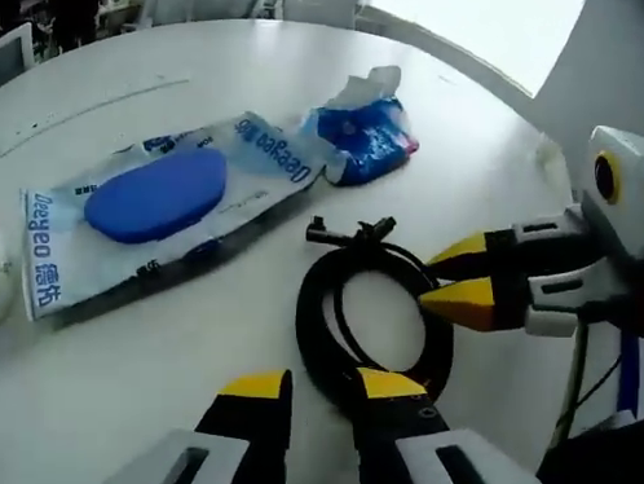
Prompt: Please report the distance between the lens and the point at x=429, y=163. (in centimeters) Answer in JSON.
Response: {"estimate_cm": 29.6}

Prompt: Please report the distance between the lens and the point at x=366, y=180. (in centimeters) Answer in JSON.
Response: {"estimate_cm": 23.5}

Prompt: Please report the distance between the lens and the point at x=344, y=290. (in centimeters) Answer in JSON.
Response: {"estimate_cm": 16.9}

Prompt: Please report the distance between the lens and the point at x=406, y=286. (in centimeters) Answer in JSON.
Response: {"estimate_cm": 18.1}

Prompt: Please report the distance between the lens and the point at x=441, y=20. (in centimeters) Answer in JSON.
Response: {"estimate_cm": 158.4}

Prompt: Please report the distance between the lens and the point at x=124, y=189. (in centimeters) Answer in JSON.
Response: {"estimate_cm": 15.6}

